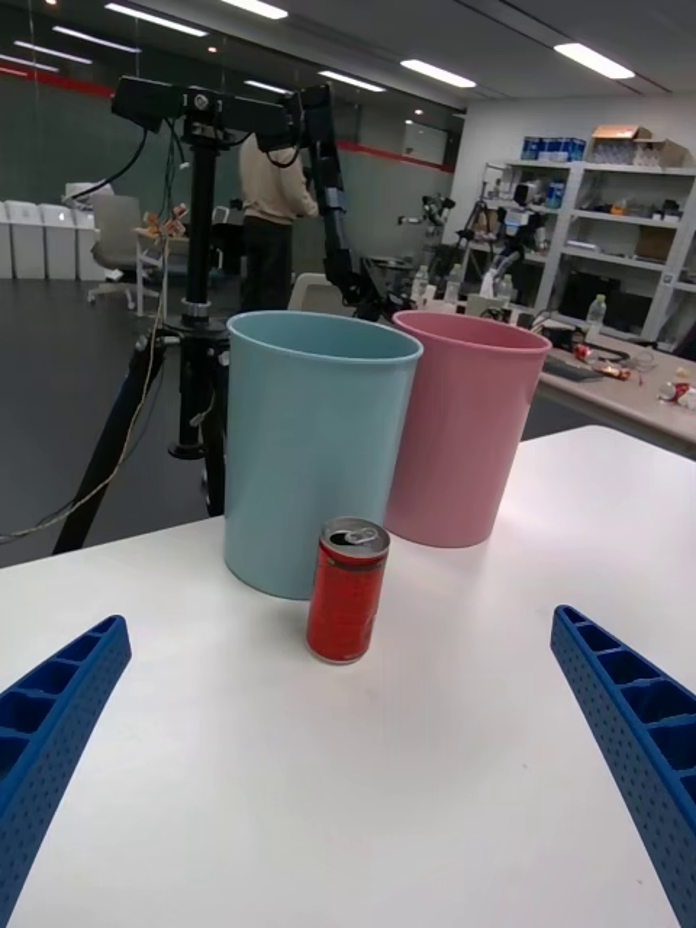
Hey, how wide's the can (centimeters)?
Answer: 5.0 cm
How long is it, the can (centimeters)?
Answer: 11.1 cm
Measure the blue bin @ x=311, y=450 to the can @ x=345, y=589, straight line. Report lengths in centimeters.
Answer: 10.8 cm
